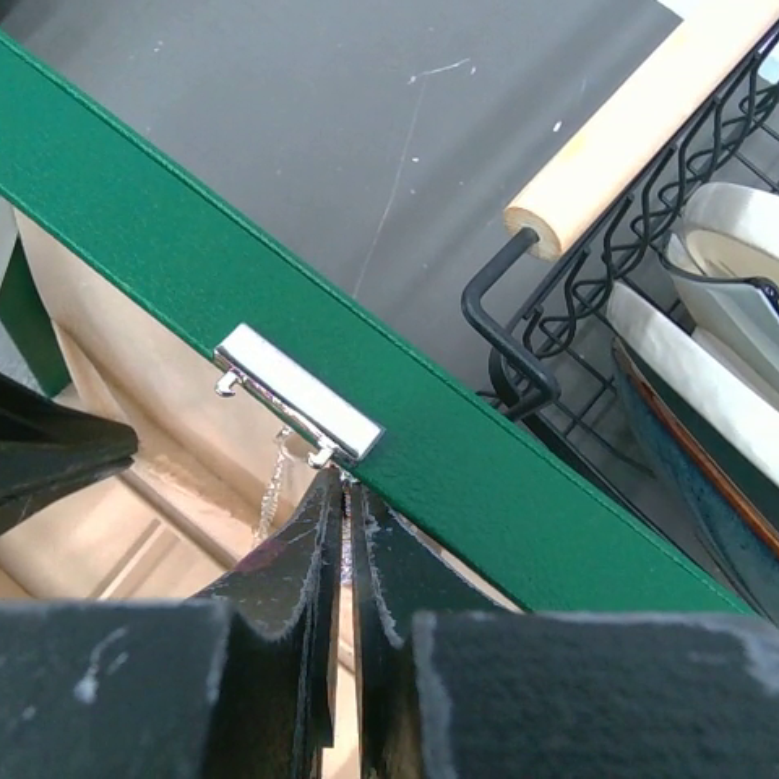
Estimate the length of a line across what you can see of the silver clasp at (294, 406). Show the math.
True size ≈ 3.6 cm
Opposite edges: (216, 346), (363, 459)
Size in the image = √((363 - 216)² + (459 - 346)²) = 185 px
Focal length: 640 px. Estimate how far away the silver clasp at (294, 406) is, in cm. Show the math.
Depth = focal length · true size / size in the image = 640 · 3.6 / 185 = 12.5 cm
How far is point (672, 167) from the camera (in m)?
0.373
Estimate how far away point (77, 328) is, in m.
0.240
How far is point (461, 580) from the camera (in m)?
0.085
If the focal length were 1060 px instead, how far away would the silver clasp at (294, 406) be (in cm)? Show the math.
Depth = focal length · true size / size in the image = 1060 · 3.6 / 185 = 20.6 cm
